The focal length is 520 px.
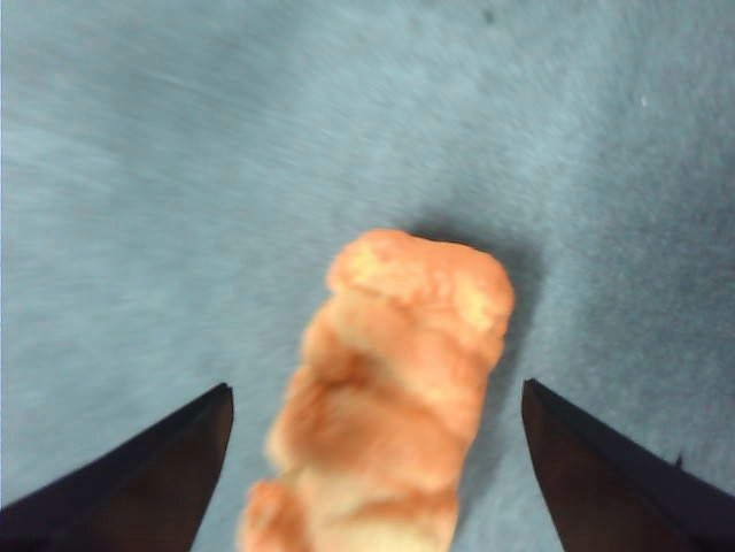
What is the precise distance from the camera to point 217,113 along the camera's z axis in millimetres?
206

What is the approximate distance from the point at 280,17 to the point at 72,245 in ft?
0.404

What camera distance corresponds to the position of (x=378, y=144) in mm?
191

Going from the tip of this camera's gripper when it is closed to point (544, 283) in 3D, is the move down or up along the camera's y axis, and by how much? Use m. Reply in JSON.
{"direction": "up", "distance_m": 0.027}

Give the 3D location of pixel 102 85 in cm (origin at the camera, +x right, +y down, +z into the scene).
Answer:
(-11.5, -7.9, 21.8)

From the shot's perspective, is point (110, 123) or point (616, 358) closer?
point (616, 358)

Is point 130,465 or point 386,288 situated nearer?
point 130,465

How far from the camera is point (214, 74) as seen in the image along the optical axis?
20.9 cm

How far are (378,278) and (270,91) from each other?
99 millimetres

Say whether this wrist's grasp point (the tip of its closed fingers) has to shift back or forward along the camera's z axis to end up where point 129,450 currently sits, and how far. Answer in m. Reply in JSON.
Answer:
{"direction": "back", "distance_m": 0.033}

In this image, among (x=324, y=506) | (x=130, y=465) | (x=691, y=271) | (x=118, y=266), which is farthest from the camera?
(x=118, y=266)

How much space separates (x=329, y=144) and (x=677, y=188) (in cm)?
12.0

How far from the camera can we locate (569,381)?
16.6cm

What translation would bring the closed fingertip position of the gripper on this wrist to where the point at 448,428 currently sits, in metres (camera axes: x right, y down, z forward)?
(0.018, 0.012, 0.016)

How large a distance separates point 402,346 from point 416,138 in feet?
0.278

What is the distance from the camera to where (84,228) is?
0.683 feet

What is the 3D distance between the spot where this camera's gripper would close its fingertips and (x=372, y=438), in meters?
0.019

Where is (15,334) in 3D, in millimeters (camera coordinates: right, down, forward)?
(-143, 24, 206)

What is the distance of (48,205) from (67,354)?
6.2cm

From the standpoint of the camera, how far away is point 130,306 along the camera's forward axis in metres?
0.199

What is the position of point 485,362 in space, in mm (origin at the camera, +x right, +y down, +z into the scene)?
(30, 25, 145)

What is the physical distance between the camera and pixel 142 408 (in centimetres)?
19.1

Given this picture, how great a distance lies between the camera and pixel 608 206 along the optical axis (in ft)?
0.566

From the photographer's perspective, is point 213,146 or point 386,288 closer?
point 386,288

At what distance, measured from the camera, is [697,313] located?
163 millimetres

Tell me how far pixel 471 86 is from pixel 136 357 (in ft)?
0.522

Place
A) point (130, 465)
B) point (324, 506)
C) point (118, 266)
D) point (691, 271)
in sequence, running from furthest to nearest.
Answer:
1. point (118, 266)
2. point (691, 271)
3. point (324, 506)
4. point (130, 465)
